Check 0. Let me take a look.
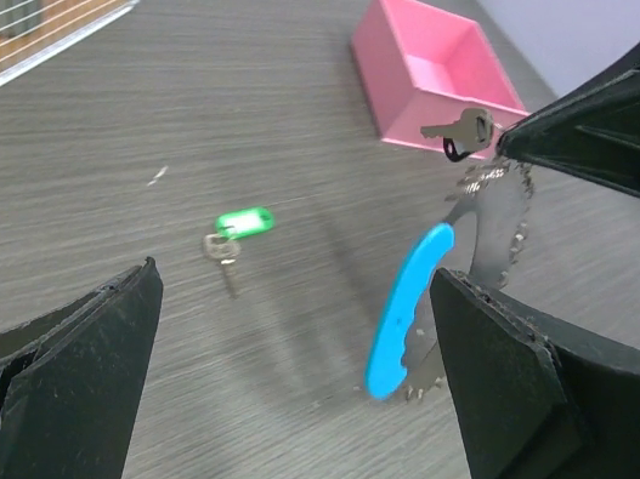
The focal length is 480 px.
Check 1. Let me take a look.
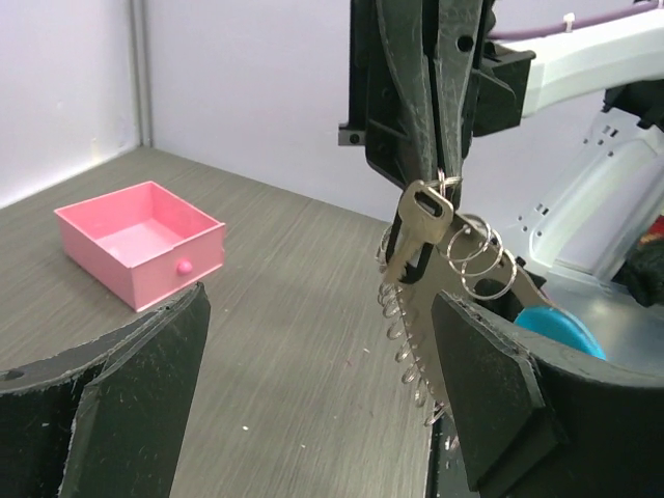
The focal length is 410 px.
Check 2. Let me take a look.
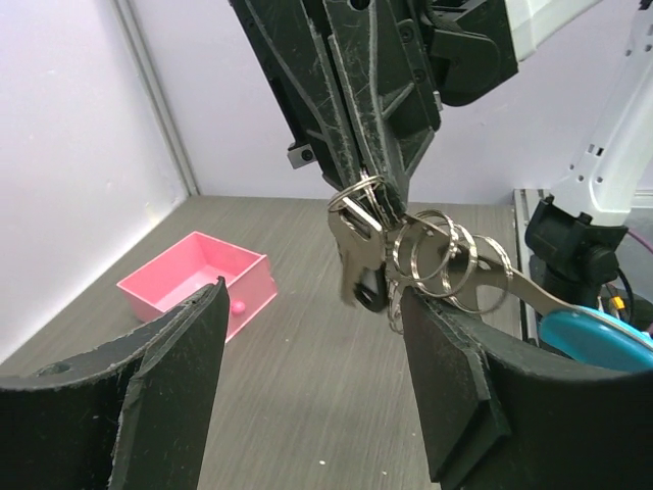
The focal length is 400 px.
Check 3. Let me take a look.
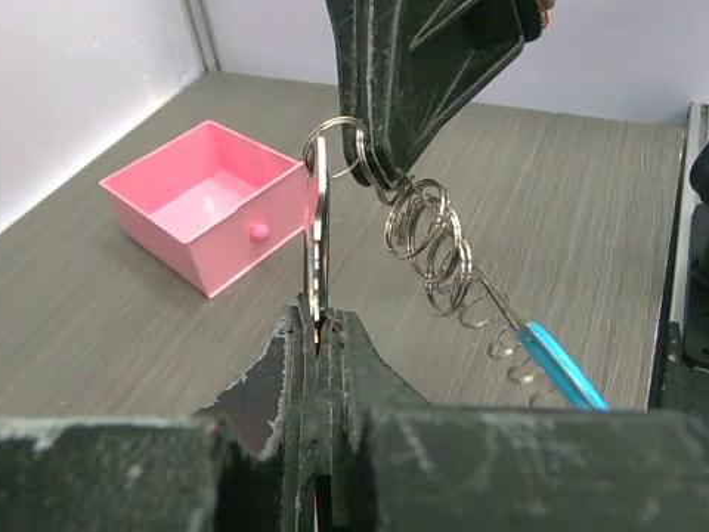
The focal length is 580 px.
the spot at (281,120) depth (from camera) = 795 mm
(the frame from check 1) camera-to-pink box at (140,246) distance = 609 mm
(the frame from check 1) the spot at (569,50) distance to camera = 322 mm
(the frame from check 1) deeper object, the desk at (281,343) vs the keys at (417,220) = the desk
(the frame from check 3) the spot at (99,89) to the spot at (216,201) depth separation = 122 mm
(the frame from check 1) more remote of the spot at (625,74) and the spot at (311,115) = the spot at (311,115)
